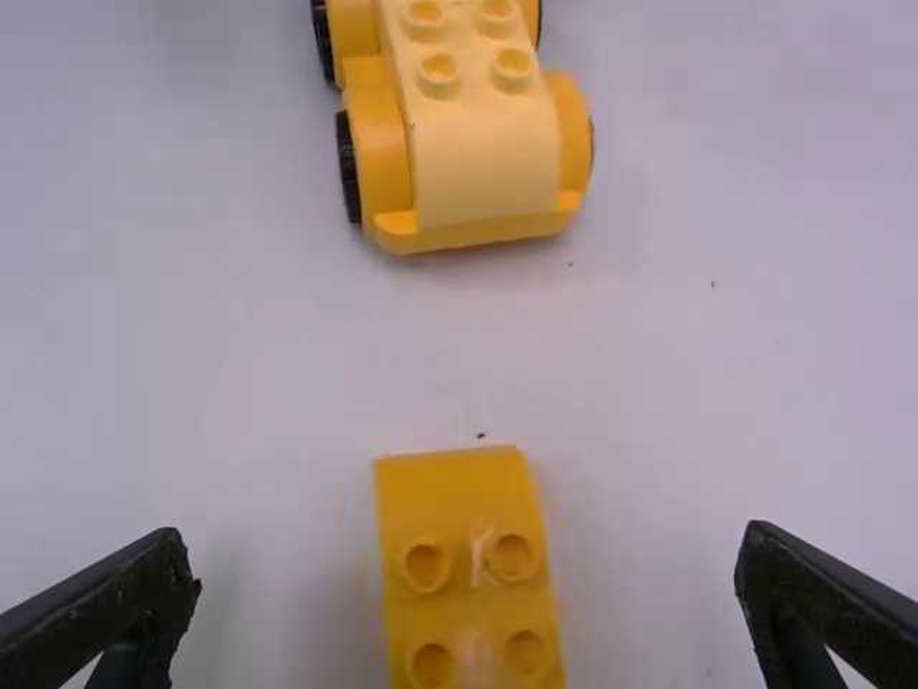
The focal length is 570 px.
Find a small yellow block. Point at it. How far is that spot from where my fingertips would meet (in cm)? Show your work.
Where the fingertips would meet: at (464, 557), depth ≈ 9.5 cm
Small yellow block: at (466, 503), depth ≈ 10.4 cm
Ahead = object depth - fingertip depth = 10.4 - 9.5 = 0.9 cm
Right of the fingertips ≈ 0.0 cm
Down from the fingertips ≈ -0.7 cm
Total distance = sqrt(ahead^2 + right^2 + down^2) = sqrt(0.9^2 + 0.0^2 + (-0.7)^2) = 1.1 cm
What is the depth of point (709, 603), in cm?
12.5
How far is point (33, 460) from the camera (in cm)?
12.0
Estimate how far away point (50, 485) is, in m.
0.119
